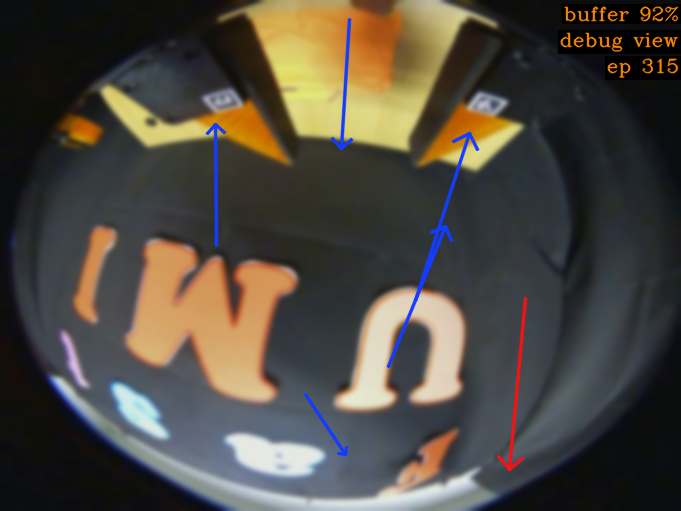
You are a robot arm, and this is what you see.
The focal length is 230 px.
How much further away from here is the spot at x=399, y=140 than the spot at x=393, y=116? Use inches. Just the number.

3.6

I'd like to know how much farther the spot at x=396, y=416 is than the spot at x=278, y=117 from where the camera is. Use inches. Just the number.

10.2

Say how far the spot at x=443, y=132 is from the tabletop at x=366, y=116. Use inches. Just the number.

18.6

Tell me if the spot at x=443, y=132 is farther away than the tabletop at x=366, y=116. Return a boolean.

False

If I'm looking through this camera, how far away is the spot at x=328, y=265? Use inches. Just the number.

16.1

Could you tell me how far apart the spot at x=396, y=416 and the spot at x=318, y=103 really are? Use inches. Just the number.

32.1

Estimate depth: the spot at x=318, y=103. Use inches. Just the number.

16.6

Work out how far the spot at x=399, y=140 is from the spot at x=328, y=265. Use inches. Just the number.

16.7

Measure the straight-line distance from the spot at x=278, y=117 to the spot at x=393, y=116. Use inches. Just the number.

18.4

